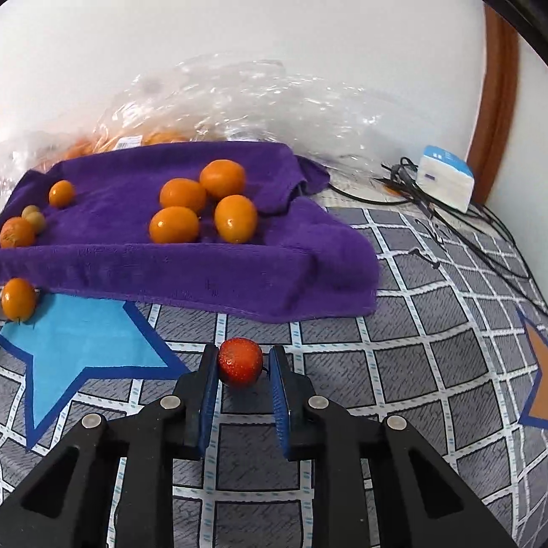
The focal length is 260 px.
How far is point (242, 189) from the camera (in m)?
0.220
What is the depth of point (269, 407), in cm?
11.6
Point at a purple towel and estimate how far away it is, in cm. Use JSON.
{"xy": [305, 265], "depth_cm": 13.6}
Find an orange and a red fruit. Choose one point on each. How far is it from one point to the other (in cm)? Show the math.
Orange: pixel (235, 216), depth ≈ 17.5 cm
Red fruit: pixel (240, 356), depth ≈ 10.7 cm
Offset in the image plane ≈ 7.8 cm
Depth offset = 17.5 - 10.7 = 6.8 cm
Straight-line distance = sqrt(offset in the image plane^2 + depth offset^2) = sqrt(7.8^2 + 6.8^2) = 10.3 cm
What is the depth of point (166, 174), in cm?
27.8
